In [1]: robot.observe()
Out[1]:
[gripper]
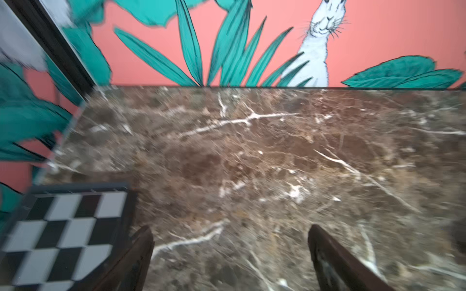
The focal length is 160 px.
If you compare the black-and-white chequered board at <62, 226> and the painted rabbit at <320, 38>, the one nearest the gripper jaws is the black-and-white chequered board.
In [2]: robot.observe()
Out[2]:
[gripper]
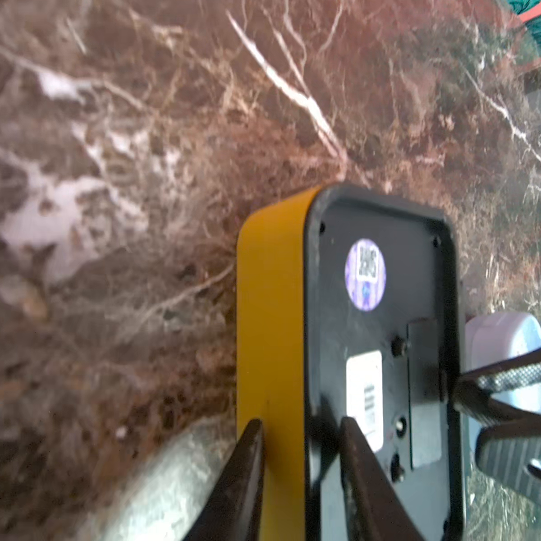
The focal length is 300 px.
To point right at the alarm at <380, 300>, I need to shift 3 cm to the right and 3 cm up.
